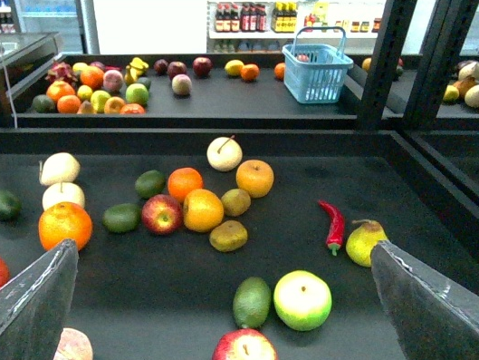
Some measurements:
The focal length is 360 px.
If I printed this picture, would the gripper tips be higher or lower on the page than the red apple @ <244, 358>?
higher

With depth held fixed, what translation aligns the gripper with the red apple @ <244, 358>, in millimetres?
56 millimetres to the right; 344 millimetres down

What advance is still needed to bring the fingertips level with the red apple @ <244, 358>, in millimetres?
around 188 millimetres

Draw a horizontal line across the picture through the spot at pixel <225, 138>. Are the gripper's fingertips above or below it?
below

